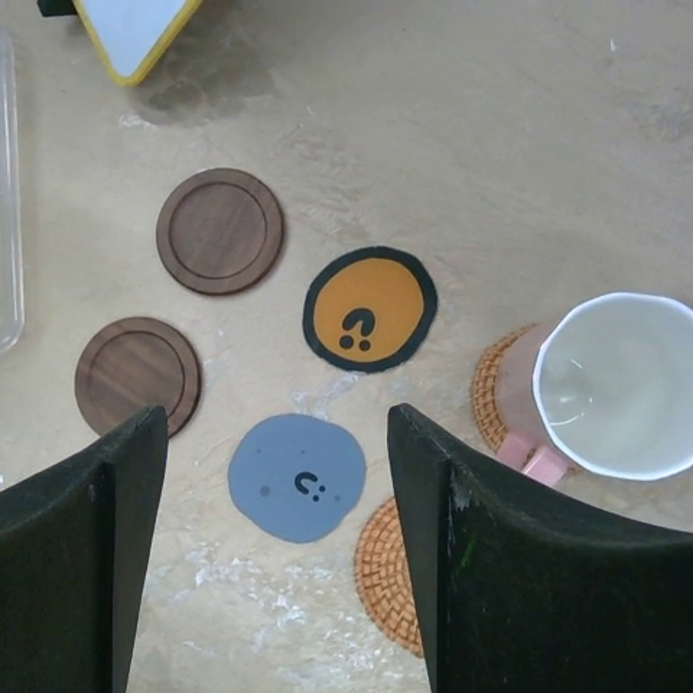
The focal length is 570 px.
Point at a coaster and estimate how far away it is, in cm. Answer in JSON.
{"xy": [221, 220], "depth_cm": 39.3}
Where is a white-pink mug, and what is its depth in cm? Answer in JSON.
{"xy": [615, 389], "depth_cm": 31.8}
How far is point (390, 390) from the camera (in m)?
0.375
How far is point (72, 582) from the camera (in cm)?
8.3
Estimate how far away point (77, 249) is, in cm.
41.0
